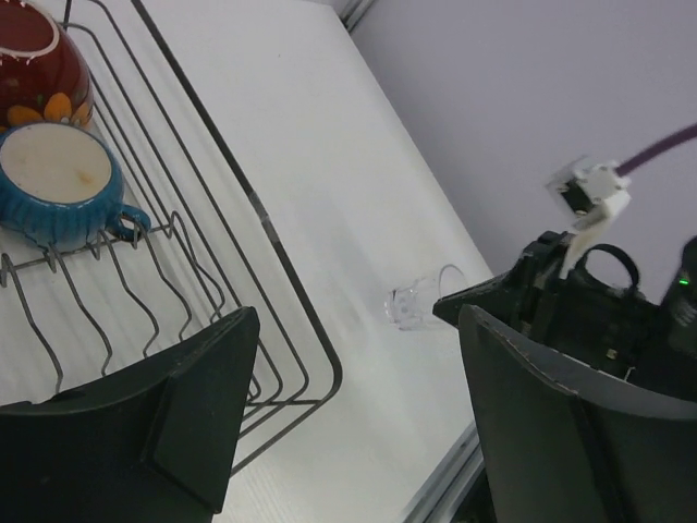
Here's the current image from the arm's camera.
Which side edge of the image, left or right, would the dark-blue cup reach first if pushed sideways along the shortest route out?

Left

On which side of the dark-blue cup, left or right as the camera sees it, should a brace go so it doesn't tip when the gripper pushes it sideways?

Left

